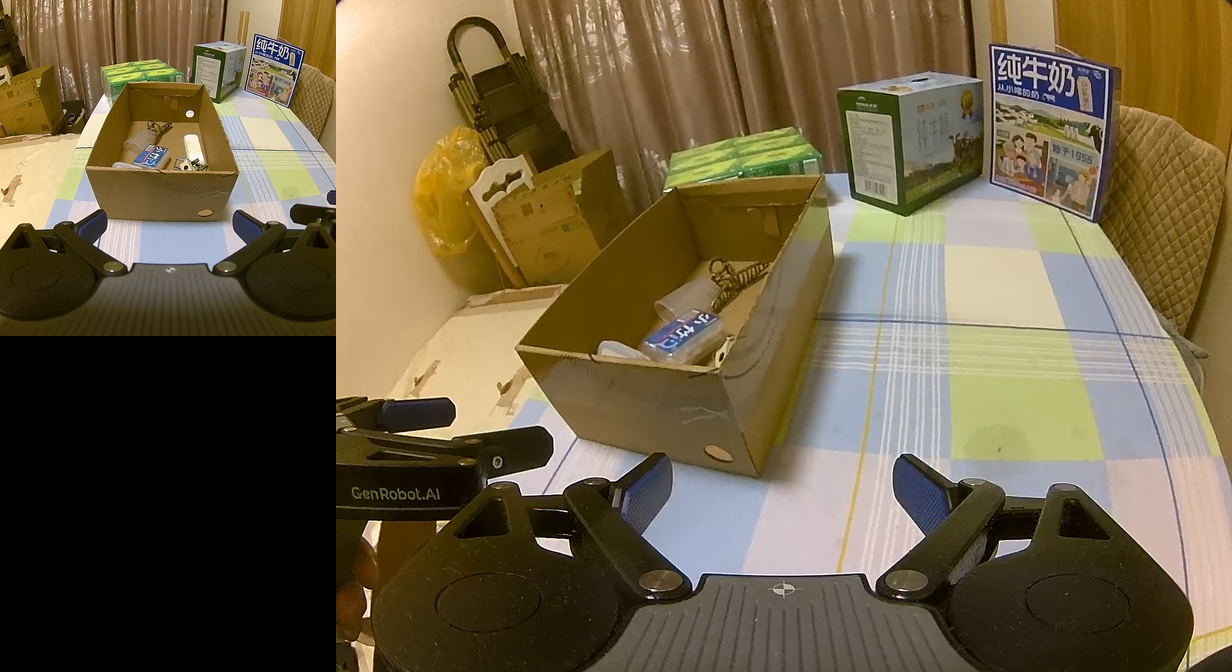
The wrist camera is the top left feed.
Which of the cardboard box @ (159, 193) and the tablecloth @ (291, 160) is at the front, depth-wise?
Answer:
cardboard box
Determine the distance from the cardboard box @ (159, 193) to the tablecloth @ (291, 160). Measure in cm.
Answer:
41.4
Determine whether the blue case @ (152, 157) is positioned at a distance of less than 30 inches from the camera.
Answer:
yes
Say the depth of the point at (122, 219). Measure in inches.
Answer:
13.0
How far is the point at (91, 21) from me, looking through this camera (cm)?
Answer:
112.8
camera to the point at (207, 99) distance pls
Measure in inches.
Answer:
17.6
